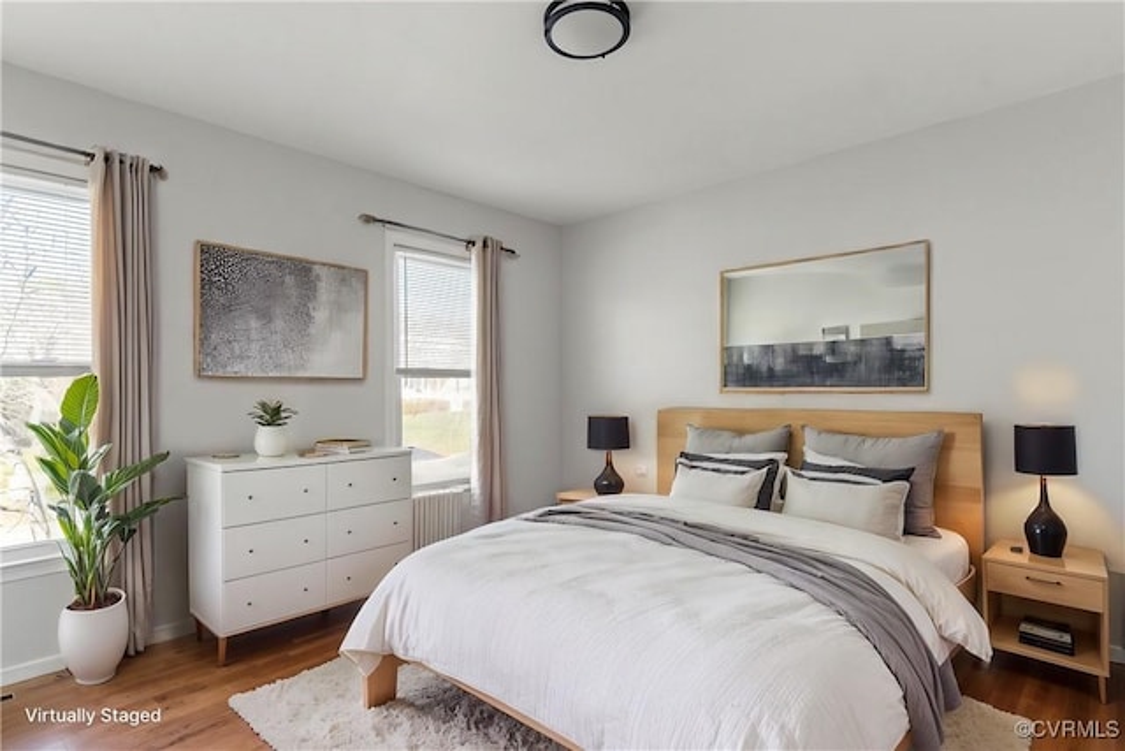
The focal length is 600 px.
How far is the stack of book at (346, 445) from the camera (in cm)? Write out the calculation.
Edge pixels: (313, 446), (371, 444)
Real size: about 32.2 cm
Size in the image = sqrt((371 - 313)^2 + (446 - 444)^2) = 58 px
Distance from the camera = focal length * real size / size in the image = 600 * 32.2 / 58 = 333.1 cm
